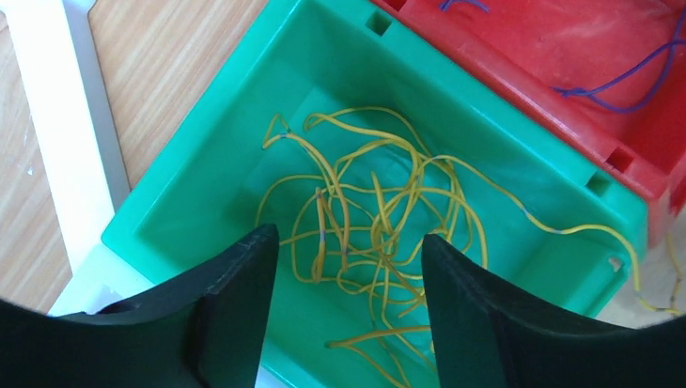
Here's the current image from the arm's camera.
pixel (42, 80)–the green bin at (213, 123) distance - 5.0 inches
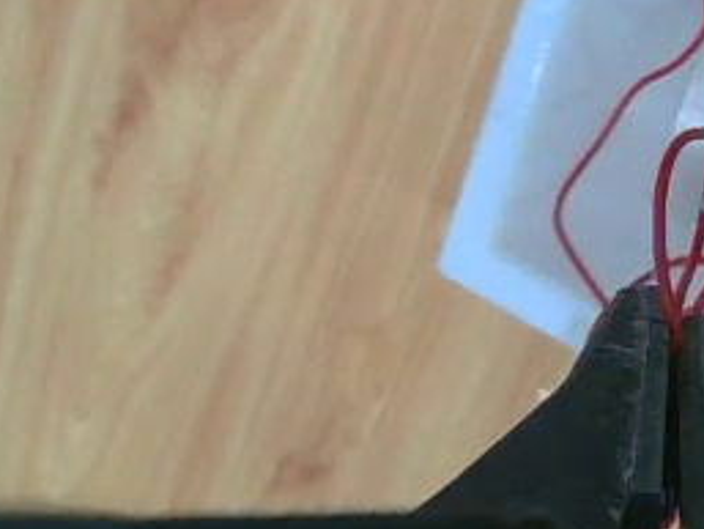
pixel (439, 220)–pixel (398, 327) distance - 1.5 inches
